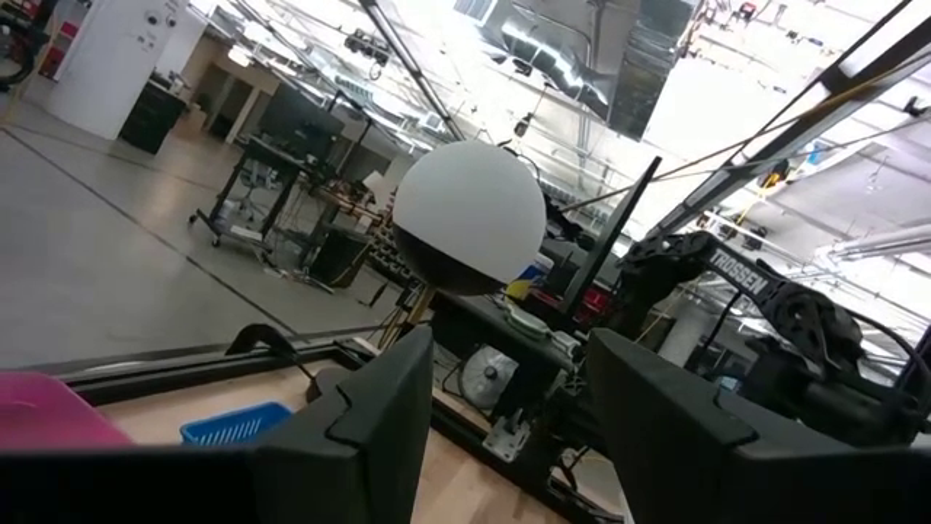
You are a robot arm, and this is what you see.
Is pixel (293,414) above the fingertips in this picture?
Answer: no
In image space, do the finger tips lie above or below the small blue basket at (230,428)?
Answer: above
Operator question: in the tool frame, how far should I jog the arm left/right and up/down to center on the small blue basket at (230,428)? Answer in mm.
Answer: left by 212 millimeters; down by 210 millimeters
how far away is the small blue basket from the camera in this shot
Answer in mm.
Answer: 392 millimeters
